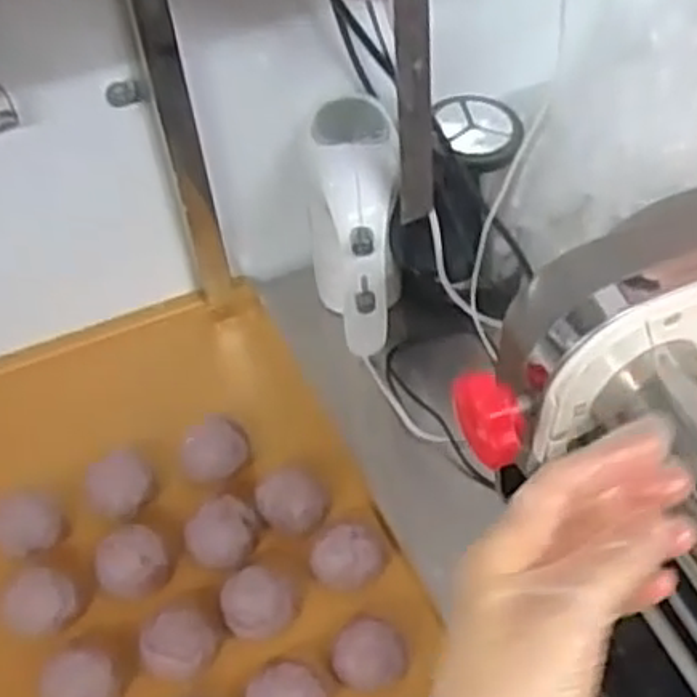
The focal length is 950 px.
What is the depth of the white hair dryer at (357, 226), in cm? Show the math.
Edge pixels: (351, 95), (354, 354)
True span ~ 21.5 cm
Span in pixels = sqrt((354 - 351)**2 + (354 - 95)**2) = 259 px
Distance from the camera = focal length * true span / span in pixels = 950 * 21.5 / 259 = 78.9 cm
